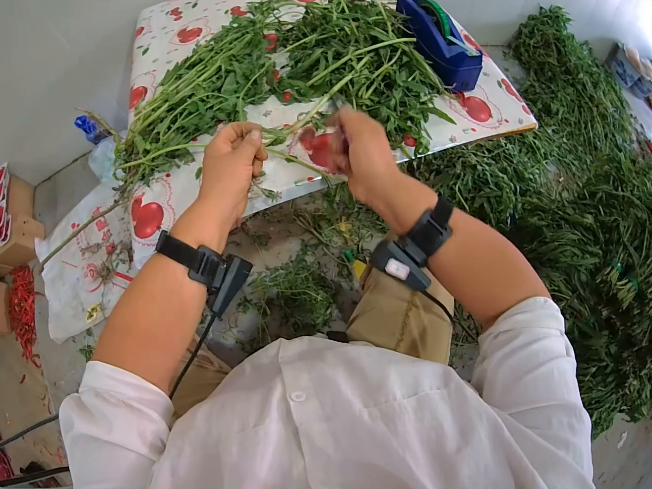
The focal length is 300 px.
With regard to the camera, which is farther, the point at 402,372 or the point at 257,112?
the point at 257,112

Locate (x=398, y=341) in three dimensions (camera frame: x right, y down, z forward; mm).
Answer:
(112, 142, 430)

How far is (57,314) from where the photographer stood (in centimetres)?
82.3

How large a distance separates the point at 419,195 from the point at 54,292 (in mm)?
1307

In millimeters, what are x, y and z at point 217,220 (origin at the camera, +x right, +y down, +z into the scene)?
(-110, -25, 294)

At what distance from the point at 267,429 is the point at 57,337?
45.69 inches

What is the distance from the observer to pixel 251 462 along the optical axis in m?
0.165

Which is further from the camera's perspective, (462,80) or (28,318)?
(28,318)

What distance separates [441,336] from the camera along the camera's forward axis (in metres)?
0.431

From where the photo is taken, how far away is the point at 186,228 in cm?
28.0

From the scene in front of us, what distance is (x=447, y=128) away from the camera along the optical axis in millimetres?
454

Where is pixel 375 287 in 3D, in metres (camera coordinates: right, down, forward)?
(0.083, 0.070, 0.493)

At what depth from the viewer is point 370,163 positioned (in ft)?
1.000

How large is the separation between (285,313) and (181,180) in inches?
21.68

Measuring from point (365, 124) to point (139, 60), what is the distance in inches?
23.88

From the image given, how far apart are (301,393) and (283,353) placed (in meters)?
0.090

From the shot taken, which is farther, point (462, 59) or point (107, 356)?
point (462, 59)

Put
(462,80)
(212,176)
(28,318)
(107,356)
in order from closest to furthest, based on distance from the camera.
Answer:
(107,356)
(212,176)
(462,80)
(28,318)

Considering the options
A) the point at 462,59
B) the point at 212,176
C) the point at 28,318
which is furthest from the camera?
the point at 28,318

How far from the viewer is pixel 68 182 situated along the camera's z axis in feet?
3.524

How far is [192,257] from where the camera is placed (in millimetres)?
276

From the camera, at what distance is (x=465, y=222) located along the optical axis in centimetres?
29.3

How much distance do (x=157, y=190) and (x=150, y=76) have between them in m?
0.306
